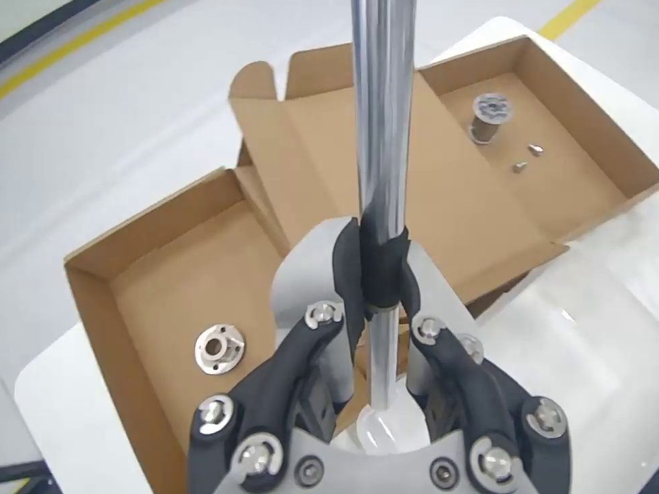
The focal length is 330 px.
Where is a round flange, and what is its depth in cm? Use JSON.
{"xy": [220, 348], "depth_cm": 38.2}
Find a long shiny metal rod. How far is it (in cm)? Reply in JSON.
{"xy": [383, 57], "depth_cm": 8.6}
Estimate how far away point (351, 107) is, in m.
0.41
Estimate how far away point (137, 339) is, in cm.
38.3
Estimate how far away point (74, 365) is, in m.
0.37
